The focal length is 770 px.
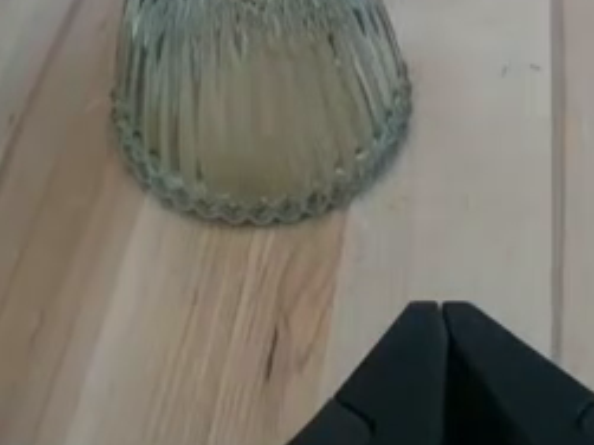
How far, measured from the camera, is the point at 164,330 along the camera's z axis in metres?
0.161

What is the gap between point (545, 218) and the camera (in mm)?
170

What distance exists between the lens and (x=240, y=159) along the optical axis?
0.552 ft

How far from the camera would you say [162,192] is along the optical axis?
17.6 centimetres

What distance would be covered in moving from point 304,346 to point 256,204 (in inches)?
1.36

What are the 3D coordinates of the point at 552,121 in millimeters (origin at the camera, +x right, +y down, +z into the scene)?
(63, -25, 184)

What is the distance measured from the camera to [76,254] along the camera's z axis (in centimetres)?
17.1

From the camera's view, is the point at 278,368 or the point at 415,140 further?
the point at 415,140

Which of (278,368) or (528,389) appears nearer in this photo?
(528,389)

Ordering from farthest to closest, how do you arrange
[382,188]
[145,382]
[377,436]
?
[382,188]
[145,382]
[377,436]

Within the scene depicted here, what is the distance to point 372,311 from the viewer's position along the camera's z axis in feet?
0.525

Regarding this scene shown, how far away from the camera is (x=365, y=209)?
0.173 meters

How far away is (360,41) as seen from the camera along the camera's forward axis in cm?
16.8

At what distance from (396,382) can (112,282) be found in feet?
0.333

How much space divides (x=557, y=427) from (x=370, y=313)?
0.093 m

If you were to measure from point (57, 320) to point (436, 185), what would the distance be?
0.285 ft

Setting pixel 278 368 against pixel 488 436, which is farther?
pixel 278 368

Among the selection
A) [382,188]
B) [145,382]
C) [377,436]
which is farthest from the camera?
[382,188]

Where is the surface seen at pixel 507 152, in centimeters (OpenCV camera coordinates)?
(5.1, -1.7, 18.0)

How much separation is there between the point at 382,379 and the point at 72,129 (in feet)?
0.434

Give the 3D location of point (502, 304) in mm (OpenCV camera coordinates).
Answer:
(44, 17, 159)

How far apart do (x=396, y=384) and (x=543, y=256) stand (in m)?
0.098

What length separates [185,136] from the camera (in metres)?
0.168
